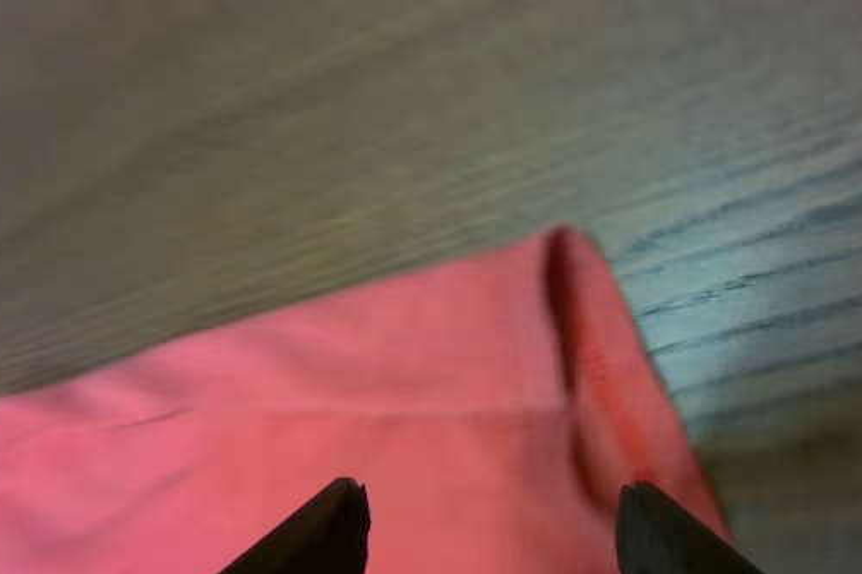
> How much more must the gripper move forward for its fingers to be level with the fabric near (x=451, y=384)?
74 mm.
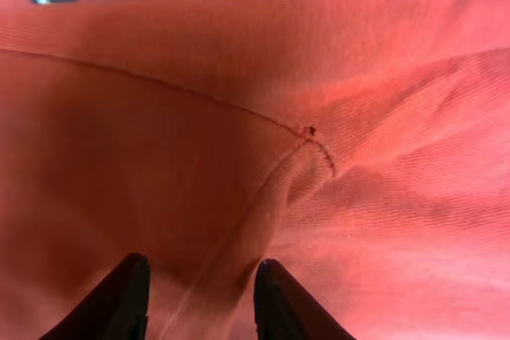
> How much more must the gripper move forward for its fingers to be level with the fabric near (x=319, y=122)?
23 mm.
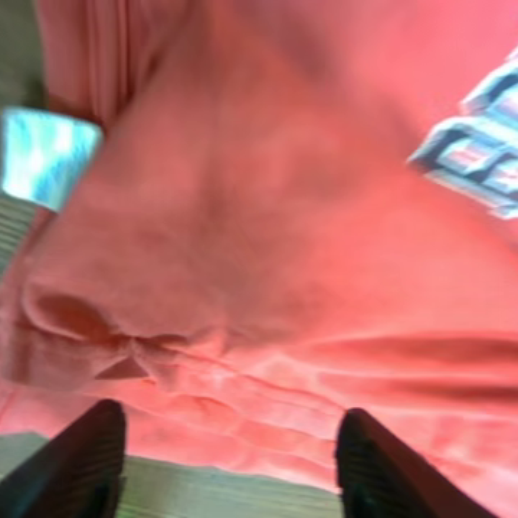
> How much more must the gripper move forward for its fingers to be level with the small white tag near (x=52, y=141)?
71 mm.
